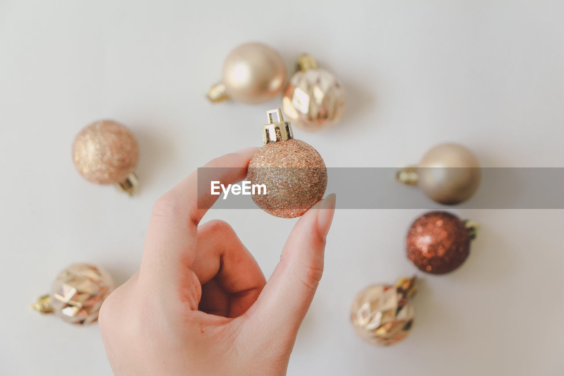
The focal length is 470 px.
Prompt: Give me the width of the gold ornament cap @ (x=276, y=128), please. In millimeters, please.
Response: 11mm

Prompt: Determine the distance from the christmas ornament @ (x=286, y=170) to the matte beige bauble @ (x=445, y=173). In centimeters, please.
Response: 11.5cm

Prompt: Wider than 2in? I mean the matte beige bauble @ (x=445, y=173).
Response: no

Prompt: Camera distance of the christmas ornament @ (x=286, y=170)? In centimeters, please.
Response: 14.7cm

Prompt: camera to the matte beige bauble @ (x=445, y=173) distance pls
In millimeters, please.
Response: 231mm

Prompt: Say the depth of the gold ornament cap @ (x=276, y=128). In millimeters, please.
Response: 156mm

